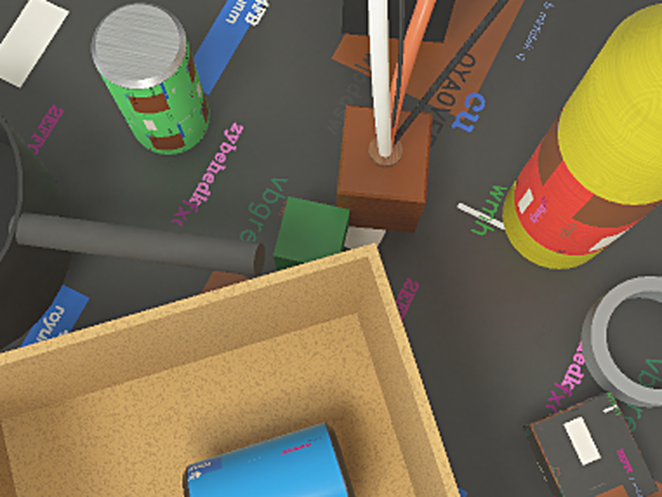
Tell me the distance from the camera to the can at (268,496). Tell me briefly.
=> The camera is 50.7 centimeters from the can at (268,496).
Tell me the distance from the camera to the box at (589,459). Tell me briefly.
=> The camera is 56.4 centimeters from the box at (589,459).
Tell me the distance from the camera to the surface at (355,152). Tell me briefly.
=> The camera is 57.6 centimeters from the surface at (355,152).
Tell me the distance from the camera to the surface at (160,92). Tell me briefly.
=> The camera is 55.5 centimeters from the surface at (160,92).
Tell me the distance from the camera to the surface at (581,86). Tell me briefly.
=> The camera is 45.9 centimeters from the surface at (581,86).
Tell me the distance from the camera to the surface at (341,89). Tell me briefly.
=> The camera is 67.4 centimeters from the surface at (341,89).
